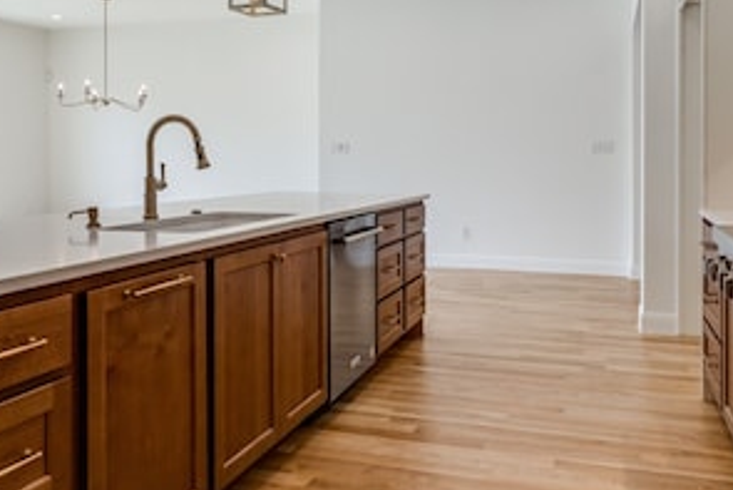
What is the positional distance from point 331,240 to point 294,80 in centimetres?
575

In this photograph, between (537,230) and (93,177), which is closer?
(537,230)

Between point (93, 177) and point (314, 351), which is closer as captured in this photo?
point (314, 351)

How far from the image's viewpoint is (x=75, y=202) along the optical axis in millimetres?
9600

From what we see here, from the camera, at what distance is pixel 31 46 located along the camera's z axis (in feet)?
30.0

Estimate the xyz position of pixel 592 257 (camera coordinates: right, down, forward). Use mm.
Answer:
(2158, 91, 6673)

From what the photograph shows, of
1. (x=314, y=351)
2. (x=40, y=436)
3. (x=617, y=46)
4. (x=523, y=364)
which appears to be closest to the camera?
(x=40, y=436)

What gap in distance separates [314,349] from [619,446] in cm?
123

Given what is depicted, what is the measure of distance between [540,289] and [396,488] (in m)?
3.67

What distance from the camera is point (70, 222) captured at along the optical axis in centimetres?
246

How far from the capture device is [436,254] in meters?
7.18

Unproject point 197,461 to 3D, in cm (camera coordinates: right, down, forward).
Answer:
(-47, 60, 212)

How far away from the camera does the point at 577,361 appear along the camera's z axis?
12.6 feet

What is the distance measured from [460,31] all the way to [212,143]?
3.47 meters

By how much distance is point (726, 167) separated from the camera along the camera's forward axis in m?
3.04

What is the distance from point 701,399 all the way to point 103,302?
8.74ft

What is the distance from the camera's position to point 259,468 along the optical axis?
264cm

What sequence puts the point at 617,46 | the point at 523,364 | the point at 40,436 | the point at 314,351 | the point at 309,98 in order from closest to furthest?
1. the point at 40,436
2. the point at 314,351
3. the point at 523,364
4. the point at 617,46
5. the point at 309,98

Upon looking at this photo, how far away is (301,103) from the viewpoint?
8313 millimetres

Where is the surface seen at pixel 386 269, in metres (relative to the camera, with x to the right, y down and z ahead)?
(0.11, 0.11, 3.67)

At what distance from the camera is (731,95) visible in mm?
3031

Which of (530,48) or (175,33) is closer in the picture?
(530,48)

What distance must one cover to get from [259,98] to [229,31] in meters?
0.93
